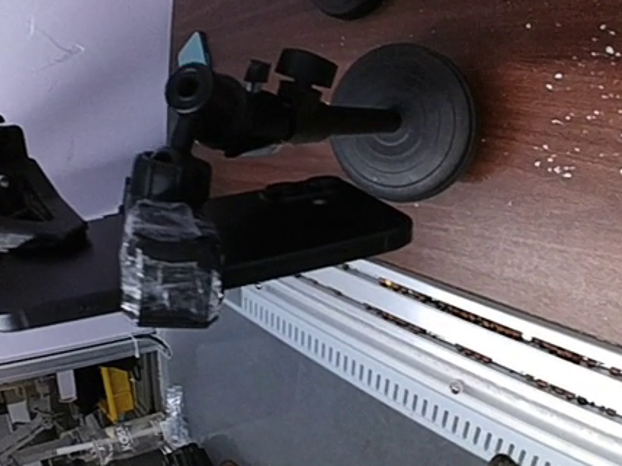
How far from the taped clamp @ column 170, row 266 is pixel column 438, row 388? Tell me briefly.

approx 325 mm

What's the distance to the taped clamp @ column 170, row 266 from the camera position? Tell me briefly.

Approximately 127 mm.

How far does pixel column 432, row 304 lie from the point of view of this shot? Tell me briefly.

About 395 mm from the camera.

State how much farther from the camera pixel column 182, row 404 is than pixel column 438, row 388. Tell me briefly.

About 414 mm.

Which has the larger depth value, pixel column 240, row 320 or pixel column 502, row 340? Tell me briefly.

Pixel column 240, row 320 is farther.

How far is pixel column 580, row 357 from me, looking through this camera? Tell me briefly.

Its depth is about 301 mm.

